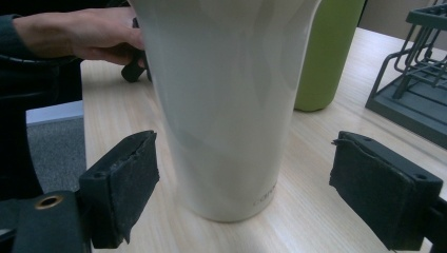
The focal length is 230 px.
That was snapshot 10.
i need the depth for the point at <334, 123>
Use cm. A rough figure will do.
25

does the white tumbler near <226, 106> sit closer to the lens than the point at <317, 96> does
Yep

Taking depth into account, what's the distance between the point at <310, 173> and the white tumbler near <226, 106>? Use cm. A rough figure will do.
13

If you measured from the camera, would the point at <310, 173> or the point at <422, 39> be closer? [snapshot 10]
point at <310, 173>

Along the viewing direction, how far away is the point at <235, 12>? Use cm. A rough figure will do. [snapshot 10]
8

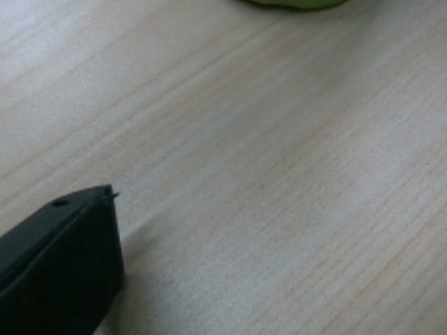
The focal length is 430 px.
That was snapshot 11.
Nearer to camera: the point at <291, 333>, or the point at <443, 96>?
point at <291, 333>

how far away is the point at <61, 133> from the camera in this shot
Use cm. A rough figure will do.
12

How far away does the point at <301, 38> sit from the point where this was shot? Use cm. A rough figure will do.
13

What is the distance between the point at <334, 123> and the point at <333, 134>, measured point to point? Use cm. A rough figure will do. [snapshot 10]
2

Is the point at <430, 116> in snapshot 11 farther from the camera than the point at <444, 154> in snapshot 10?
Nope

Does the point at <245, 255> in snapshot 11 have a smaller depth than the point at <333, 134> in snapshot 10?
Yep

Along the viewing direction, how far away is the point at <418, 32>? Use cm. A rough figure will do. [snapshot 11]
12

